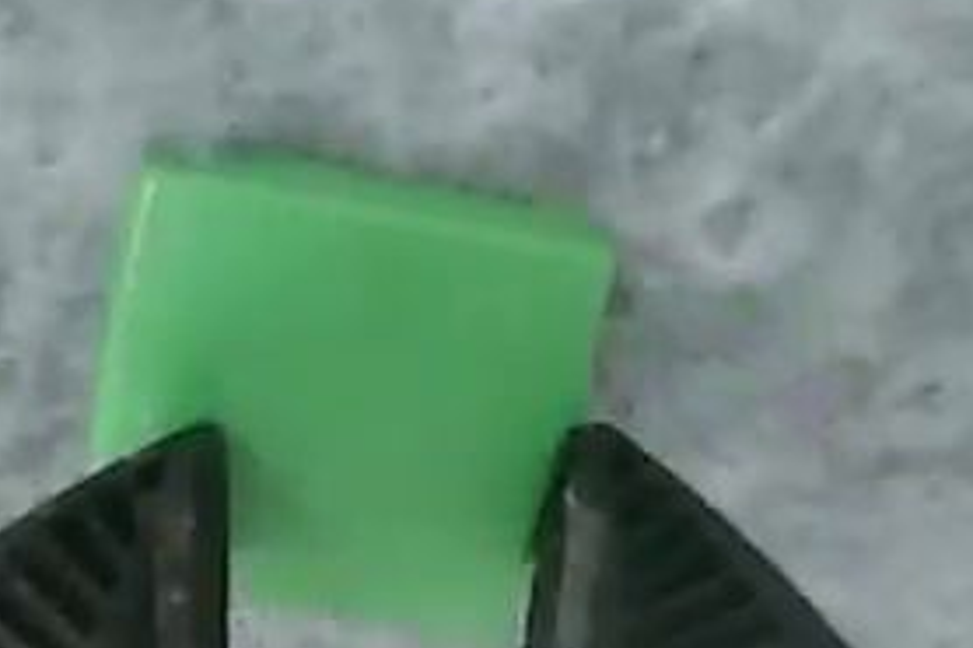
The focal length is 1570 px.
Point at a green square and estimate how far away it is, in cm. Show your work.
Location: (365, 348)
Opposite edges: (104, 345), (561, 437)
Apparent size = √((561 − 104)² + (437 − 345)²) = 466 px
Real size ≈ 3.5 cm
Distance = focal length × real size / apparent size = 1570 × 3.5 / 466 = 11.8 cm
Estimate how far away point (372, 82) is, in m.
0.116
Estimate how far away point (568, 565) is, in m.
0.112
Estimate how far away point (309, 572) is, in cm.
12.2
